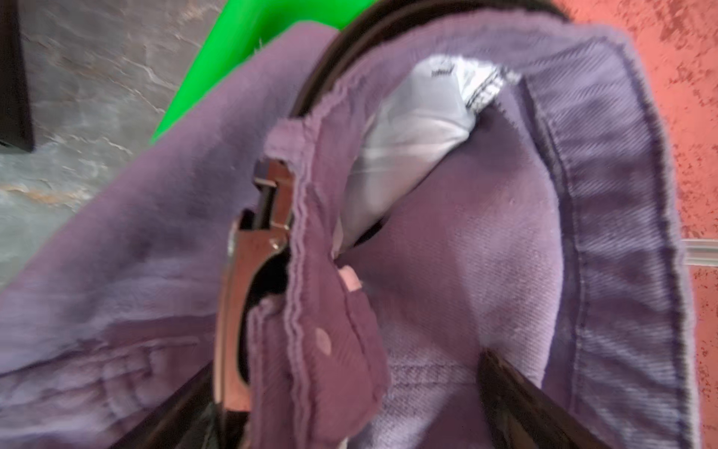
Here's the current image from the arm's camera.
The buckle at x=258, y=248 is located 5.8 centimetres from the end effector's fingertips.
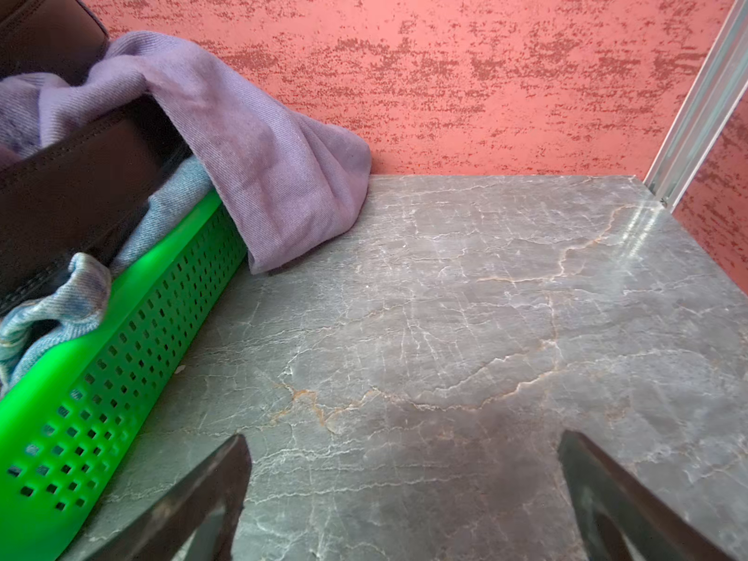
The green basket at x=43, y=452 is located 16.4 centimetres from the end effector's fingertips.
